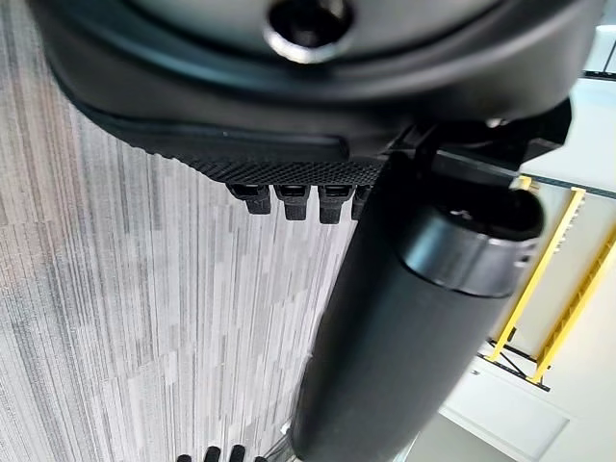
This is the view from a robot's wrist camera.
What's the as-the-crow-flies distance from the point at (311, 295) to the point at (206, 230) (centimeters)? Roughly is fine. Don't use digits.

Eighty-one centimetres

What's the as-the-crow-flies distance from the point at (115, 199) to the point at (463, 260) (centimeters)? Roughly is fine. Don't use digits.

Seventy-three centimetres

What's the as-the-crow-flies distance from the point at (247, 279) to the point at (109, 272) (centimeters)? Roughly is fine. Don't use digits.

Forty-six centimetres

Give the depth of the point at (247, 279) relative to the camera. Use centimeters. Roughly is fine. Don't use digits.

One hundred seven centimetres

